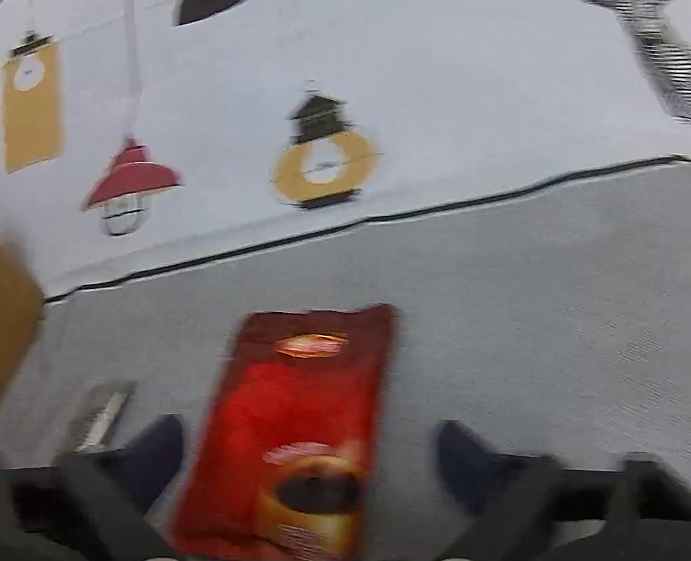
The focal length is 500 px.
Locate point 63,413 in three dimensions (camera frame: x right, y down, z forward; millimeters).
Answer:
(-145, 67, 223)

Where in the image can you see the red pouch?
[299,435]

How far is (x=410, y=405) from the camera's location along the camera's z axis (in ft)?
0.569

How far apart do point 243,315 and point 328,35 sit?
0.622 ft

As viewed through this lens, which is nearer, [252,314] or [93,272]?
[252,314]

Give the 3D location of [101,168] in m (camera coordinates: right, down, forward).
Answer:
(-0.169, -0.081, 0.317)

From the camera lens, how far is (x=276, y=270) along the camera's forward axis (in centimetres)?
24.8

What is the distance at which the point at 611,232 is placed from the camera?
20.0 centimetres

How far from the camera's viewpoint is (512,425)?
0.155 meters

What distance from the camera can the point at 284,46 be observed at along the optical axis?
303 mm

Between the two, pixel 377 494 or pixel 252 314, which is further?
pixel 252 314

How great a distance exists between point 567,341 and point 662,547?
0.405 ft

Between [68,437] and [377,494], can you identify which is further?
[68,437]

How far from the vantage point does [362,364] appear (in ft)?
0.550

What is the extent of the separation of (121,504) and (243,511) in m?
0.084

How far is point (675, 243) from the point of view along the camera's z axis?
0.604 ft

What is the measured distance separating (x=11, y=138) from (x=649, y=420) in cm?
45.3

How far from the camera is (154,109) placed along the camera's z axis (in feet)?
1.043
